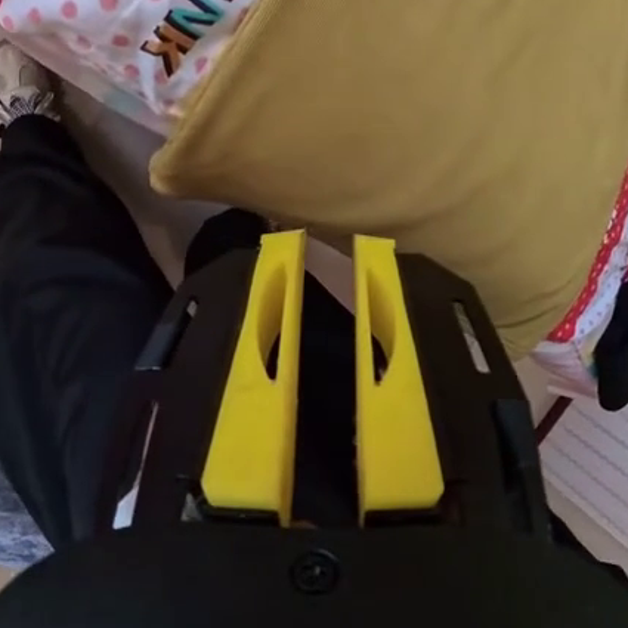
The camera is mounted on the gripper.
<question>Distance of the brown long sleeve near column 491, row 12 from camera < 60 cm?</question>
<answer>yes</answer>
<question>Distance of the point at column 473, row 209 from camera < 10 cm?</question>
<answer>no</answer>
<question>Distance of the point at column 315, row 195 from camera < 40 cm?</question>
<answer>yes</answer>
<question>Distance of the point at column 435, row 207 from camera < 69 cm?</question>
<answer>yes</answer>
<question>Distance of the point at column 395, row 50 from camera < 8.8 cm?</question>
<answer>no</answer>
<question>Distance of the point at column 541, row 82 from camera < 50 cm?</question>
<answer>yes</answer>
